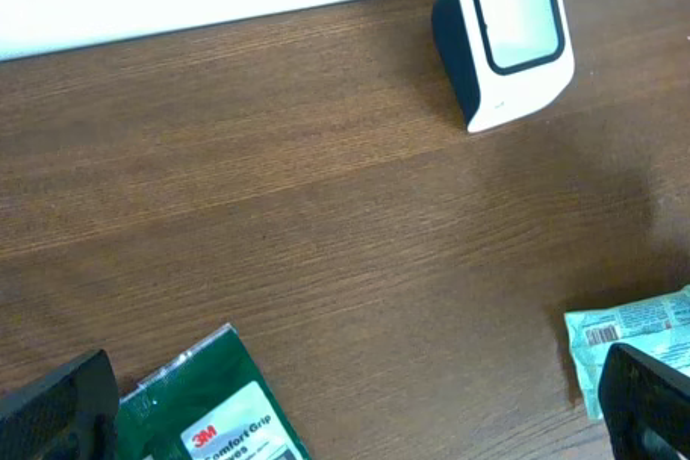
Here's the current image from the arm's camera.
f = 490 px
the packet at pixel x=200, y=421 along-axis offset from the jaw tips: 16.4 cm
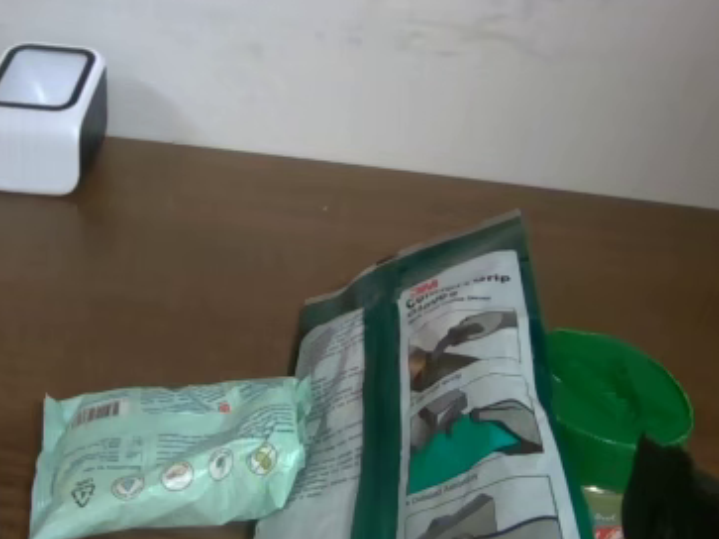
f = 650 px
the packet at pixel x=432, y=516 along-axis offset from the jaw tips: 8.2 cm
